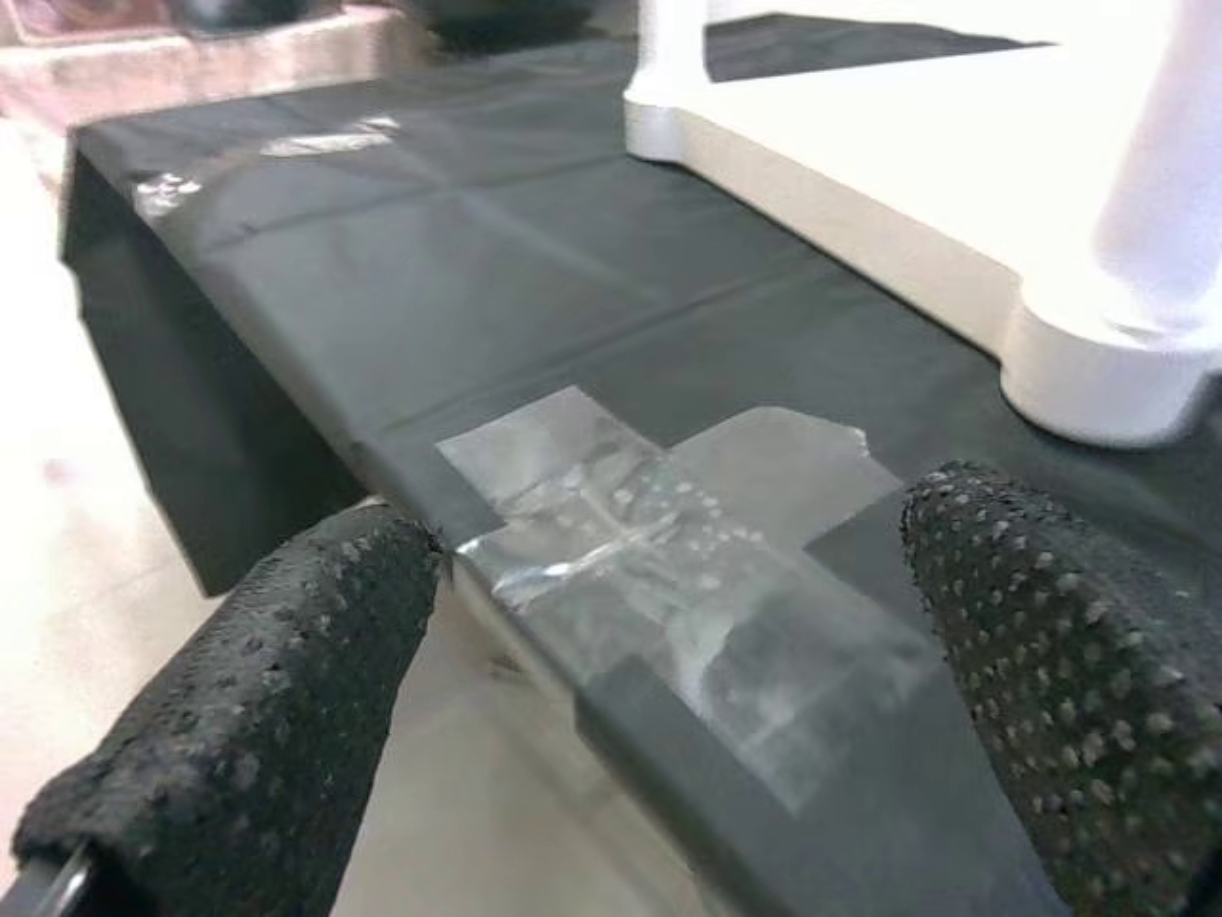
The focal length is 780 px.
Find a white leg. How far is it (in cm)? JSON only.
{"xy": [673, 71], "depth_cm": 37.7}
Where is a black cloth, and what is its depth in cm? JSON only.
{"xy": [443, 276], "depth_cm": 31.0}
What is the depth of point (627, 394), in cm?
23.6
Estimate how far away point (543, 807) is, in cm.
84.7
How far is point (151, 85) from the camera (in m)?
0.957
